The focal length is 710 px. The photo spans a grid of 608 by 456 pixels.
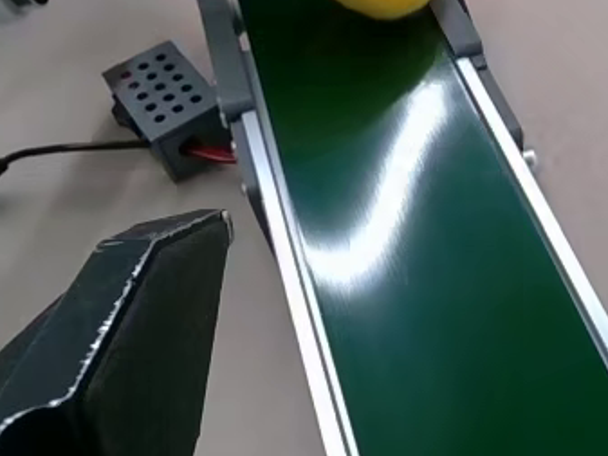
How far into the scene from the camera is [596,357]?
8.18 inches

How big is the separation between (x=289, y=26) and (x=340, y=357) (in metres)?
0.160

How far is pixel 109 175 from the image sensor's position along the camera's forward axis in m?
0.365

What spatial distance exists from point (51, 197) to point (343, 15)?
0.167 meters

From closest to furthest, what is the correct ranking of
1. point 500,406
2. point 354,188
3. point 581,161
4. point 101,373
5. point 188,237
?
1. point 101,373
2. point 188,237
3. point 500,406
4. point 354,188
5. point 581,161

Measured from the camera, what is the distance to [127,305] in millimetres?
70

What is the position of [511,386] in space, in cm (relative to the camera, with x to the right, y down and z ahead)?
(6.1, 4.7, 20.7)

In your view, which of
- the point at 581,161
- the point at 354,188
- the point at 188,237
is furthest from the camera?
the point at 581,161

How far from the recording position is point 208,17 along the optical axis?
0.318 metres

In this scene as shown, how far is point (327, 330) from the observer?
0.226 m

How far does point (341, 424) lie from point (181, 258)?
0.140m

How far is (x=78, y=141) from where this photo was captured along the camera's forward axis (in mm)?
379

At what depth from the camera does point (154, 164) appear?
0.365 m

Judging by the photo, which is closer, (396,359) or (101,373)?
(101,373)

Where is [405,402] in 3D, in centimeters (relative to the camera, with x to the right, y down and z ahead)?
(3.0, 5.1, 20.9)

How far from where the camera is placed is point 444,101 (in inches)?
10.89

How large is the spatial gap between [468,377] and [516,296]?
0.032m

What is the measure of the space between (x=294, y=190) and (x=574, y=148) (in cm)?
14.7

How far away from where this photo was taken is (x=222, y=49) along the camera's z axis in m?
0.306

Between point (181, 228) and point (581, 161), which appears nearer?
point (181, 228)

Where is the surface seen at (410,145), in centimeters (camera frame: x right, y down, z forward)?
(4.0, -3.2, 26.6)

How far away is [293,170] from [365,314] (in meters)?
0.066
